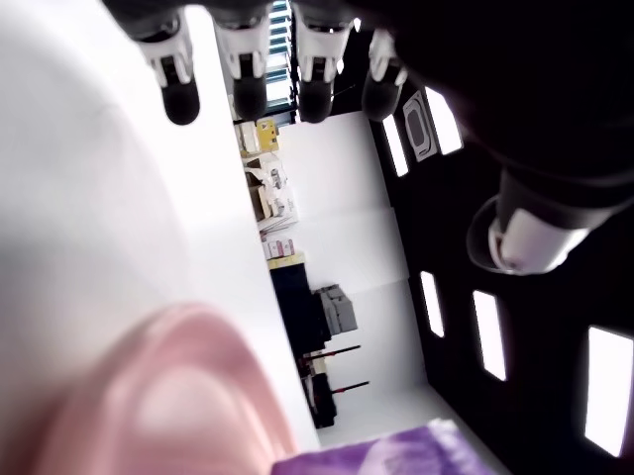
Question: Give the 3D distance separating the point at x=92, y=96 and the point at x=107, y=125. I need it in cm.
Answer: 1.0 cm.

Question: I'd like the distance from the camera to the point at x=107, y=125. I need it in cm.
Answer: 10.5 cm.

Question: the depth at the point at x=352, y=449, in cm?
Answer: 10.9 cm.

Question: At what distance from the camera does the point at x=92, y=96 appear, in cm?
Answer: 9.8 cm.

